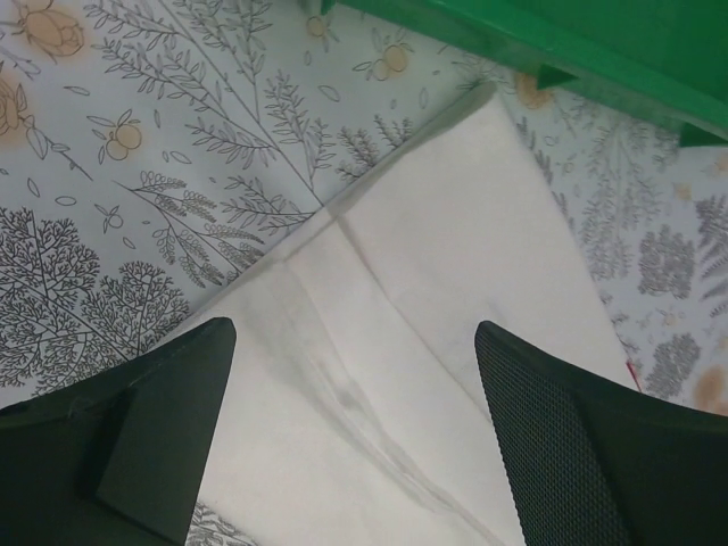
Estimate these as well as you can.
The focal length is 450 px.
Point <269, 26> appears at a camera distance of 19.8 centimeters.
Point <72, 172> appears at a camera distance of 18.3 centimeters.
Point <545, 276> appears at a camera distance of 28.6 centimeters.
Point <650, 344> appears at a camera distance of 33.9 centimeters.
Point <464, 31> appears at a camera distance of 20.4 centimeters.
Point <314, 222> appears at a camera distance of 22.4 centimeters.
